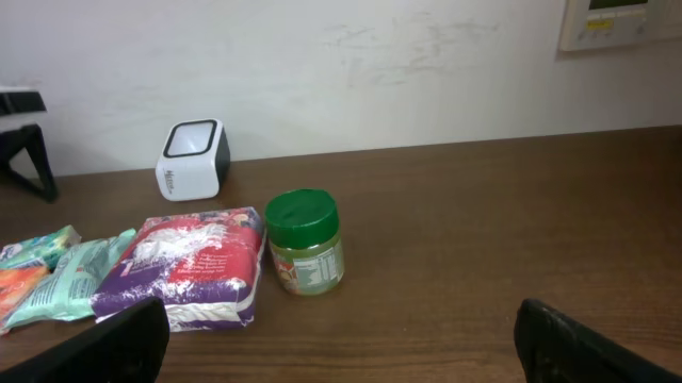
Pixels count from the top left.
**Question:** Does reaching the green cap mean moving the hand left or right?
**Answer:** I'm going with left.

